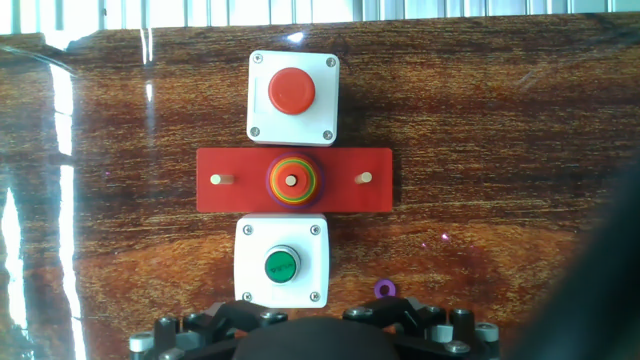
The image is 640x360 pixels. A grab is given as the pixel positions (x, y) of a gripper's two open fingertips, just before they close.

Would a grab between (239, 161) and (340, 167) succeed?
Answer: No

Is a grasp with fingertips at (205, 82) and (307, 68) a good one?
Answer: No

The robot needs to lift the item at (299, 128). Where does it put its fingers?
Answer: [[242, 100], [347, 107]]

